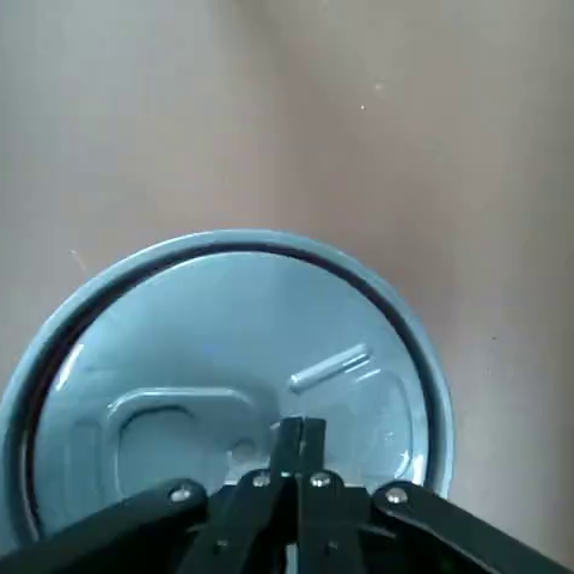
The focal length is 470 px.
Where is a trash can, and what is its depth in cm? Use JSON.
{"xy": [166, 371], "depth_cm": 16.1}
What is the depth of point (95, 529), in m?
0.091
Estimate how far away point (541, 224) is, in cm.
45.3
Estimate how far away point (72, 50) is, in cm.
35.5
